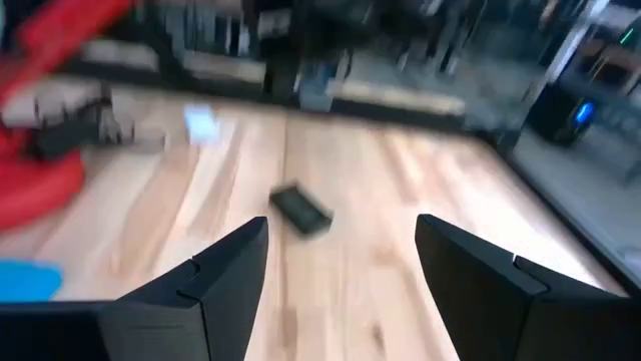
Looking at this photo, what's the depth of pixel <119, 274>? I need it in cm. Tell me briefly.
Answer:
From the lens, pixel <119, 274> is about 24.5 centimetres away.
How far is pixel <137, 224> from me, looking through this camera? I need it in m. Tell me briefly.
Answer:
Seen from the camera, pixel <137, 224> lies at a depth of 0.287 metres.
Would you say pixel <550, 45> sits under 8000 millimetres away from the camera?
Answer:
Yes
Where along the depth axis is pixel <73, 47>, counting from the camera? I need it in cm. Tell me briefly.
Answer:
From where the picture was taken, pixel <73, 47> is about 23.0 centimetres away.
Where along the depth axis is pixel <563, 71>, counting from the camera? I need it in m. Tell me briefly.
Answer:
The estimated depth of pixel <563, 71> from the camera is 3.197 metres.
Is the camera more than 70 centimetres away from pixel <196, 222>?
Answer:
No
